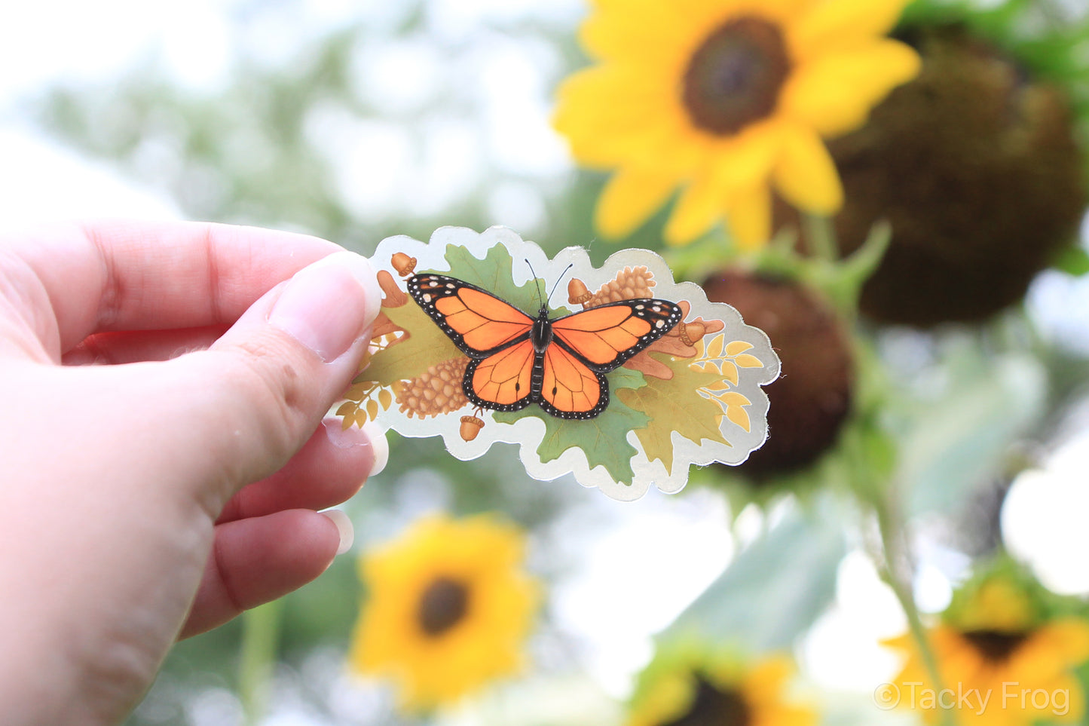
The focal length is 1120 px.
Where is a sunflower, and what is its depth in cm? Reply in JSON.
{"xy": [445, 608], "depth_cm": 64.5}
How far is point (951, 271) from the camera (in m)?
0.446
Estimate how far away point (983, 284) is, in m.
0.455
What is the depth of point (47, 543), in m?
0.216
